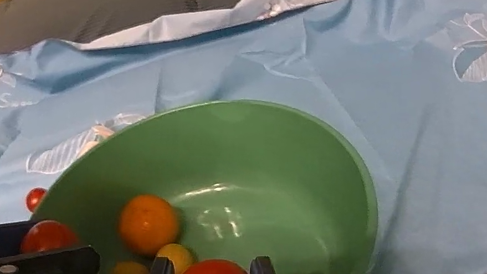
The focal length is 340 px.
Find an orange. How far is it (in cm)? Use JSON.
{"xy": [147, 222], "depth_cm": 23.4}
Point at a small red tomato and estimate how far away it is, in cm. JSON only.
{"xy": [49, 234], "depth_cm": 14.3}
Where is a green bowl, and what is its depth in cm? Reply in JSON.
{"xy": [255, 177], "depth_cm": 25.9}
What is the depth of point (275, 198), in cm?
25.1
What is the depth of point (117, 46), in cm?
54.9
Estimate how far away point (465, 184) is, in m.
0.238
